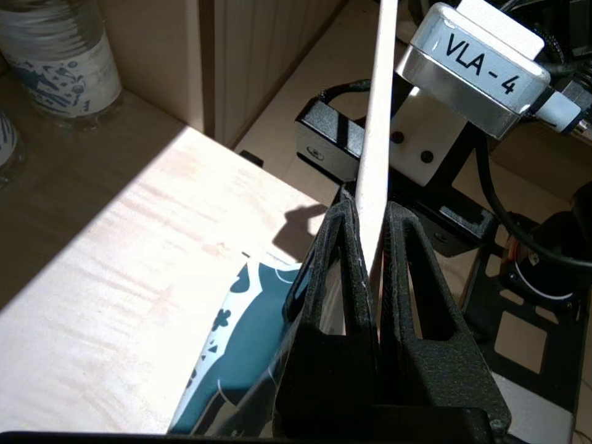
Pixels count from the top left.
the pale wooden table at (x=94, y=246) distance from lens = 31.4 centimetres
